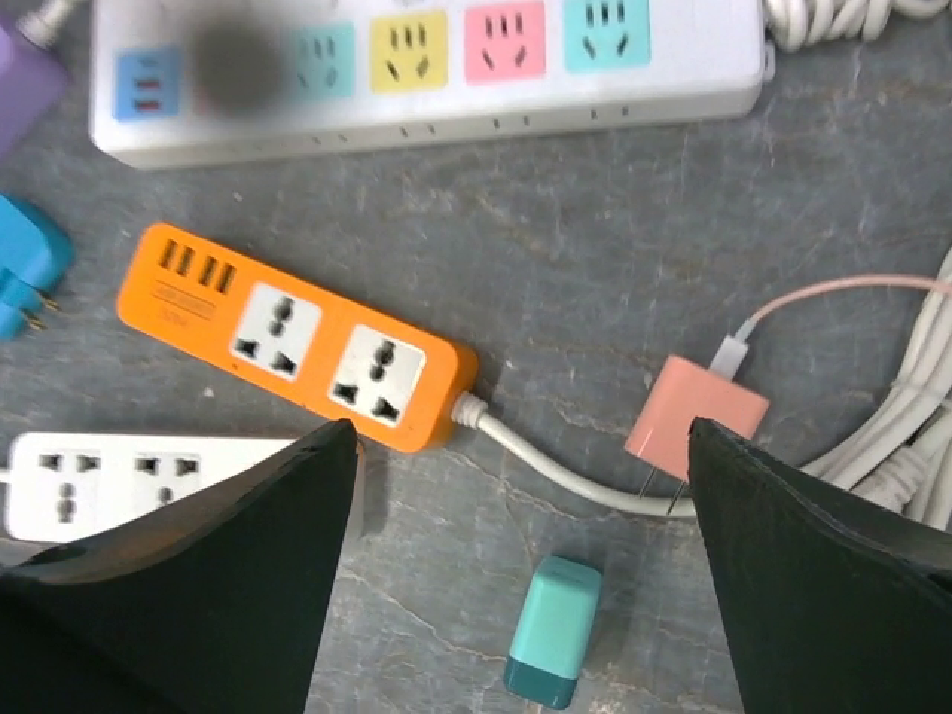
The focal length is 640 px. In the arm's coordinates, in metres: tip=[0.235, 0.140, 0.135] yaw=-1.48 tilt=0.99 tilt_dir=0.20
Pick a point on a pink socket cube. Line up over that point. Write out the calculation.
Pink socket cube: at (513, 36)
Spot straight below the gripper: (576, 428)
Gap right in the image ≈ -0.020 m
Gap up in the image ≈ 0.160 m
Image right, in the arm's axes = (cos(yaw), sin(yaw)) = (cos(-1.48), sin(-1.48)) = (0.091, -0.996)
Image up, in the arm's axes = (-sin(yaw), cos(yaw)) = (0.996, 0.091)
Move = gap right × image right + gap up × image up = -0.020 × (0.091, -0.996) + 0.160 × (0.996, 0.091) = (0.158, 0.034) m
Goal = tip + move = (0.235, 0.140) + (0.158, 0.034) = (0.393, 0.174) m
Length of the move = √(0.158² + 0.034²) = 0.162 m
Lined up to begin with (within 0.02 m)? 0.162 ≥ 0.02, so no
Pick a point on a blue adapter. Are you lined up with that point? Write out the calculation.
Blue adapter: at (2, 256)
Spot straight below the gripper: (576, 428)
Gap right in the image ≈ -0.282 m
Gap up in the image ≈ 0.086 m
Image right, in the arm's axes = (cos(yaw), sin(yaw)) = (cos(-1.48), sin(-1.48)) = (0.091, -0.996)
Image up, in the arm's axes = (-sin(yaw), cos(yaw)) = (0.996, 0.091)
Move = gap right × image right + gap up × image up = -0.282 × (0.091, -0.996) + 0.086 × (0.996, 0.091) = (0.060, 0.289) m
Goal = tip + move = (0.235, 0.140) + (0.060, 0.289) = (0.295, 0.429) m
Length of the move = √(0.060² + 0.289²) = 0.295 m
Lined up (within 0.02 m)? 0.295 ≥ 0.02, so no
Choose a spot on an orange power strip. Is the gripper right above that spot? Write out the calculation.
Orange power strip: at (374, 372)
Spot straight below the gripper: (576, 428)
Gap right in the image ≈ -0.080 m
Gap up in the image ≈ 0.023 m
Image right, in the arm's axes = (cos(yaw), sin(yaw)) = (cos(-1.48), sin(-1.48)) = (0.091, -0.996)
Image up, in the arm's axes = (-sin(yaw), cos(yaw)) = (0.996, 0.091)
Move = gap right × image right + gap up × image up = -0.080 × (0.091, -0.996) + 0.023 × (0.996, 0.091) = (0.016, 0.082) m
Goal = tip + move = (0.235, 0.140) + (0.016, 0.082) = (0.251, 0.222) m
Length of the move = √(0.016² + 0.082²) = 0.084 m
Lined up (within 0.02 m)? 0.084 ≥ 0.02, so no
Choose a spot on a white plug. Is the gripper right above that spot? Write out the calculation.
White plug: at (89, 479)
Spot straight below the gripper: (576, 428)
Gap right in the image ≈ -0.213 m
Gap up in the image ≈ -0.022 m
Image right, in the arm's axes = (cos(yaw), sin(yaw)) = (cos(-1.48), sin(-1.48)) = (0.091, -0.996)
Image up, in the arm's axes = (-sin(yaw), cos(yaw)) = (0.996, 0.091)
Move = gap right × image right + gap up × image up = -0.213 × (0.091, -0.996) + (-0.022) × (0.996, 0.091) = (-0.041, 0.210) m
Goal = tip + move = (0.235, 0.140) + (-0.041, 0.210) = (0.194, 0.350) m
Length of the move = √((-0.041)² + 0.210²) = 0.214 m
Lined up (within 0.02 m)? 0.214 ≥ 0.02, so no
